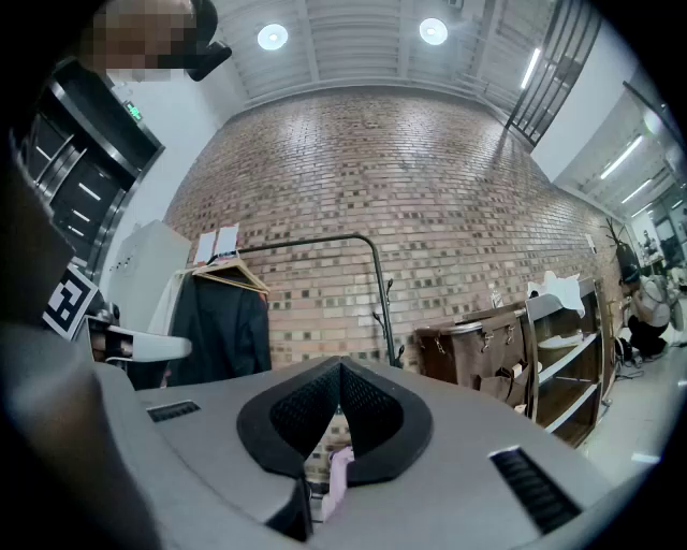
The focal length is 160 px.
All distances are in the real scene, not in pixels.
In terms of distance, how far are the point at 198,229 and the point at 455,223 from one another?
2215 mm

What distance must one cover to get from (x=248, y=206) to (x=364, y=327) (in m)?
1.316

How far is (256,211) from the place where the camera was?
3.906ft

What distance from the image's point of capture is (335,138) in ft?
4.788

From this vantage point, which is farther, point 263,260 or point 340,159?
point 340,159

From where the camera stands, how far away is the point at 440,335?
522 millimetres

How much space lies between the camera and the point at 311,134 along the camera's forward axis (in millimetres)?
1520

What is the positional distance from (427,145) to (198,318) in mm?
2332

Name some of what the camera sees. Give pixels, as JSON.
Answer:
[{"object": "pink bag", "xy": [338, 479]}]

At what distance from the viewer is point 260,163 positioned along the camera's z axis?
1.408 meters

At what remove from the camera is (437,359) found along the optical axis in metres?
0.588

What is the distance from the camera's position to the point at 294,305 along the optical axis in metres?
0.937

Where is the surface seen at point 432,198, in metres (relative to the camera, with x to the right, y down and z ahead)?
(0.689, -0.601, 1.122)

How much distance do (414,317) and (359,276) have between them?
0.402 meters

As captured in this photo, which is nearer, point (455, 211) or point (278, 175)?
point (455, 211)

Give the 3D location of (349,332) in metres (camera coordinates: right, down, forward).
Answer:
(0.028, 0.319, 0.871)

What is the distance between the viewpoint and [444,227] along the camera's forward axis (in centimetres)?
103.7

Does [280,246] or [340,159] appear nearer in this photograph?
[280,246]
